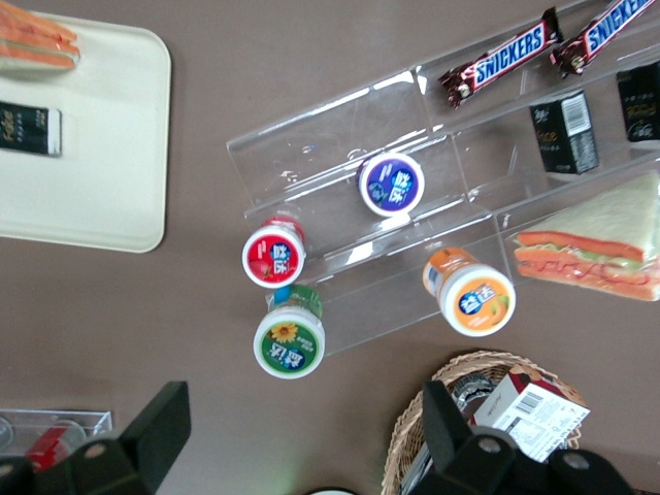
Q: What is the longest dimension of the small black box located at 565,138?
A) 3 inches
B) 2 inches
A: A)
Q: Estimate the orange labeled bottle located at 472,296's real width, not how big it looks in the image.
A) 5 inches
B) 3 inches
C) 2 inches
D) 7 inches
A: C)
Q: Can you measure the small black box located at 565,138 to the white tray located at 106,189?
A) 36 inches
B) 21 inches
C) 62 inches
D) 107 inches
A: B)
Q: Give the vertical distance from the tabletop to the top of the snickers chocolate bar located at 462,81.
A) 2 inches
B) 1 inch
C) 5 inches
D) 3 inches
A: A)
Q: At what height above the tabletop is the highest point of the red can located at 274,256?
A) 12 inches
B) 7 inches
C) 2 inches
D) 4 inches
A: B)
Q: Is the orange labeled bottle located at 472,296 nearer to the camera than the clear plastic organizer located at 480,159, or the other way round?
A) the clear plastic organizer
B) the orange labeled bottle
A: B)
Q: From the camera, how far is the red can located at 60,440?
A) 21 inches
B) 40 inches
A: A)
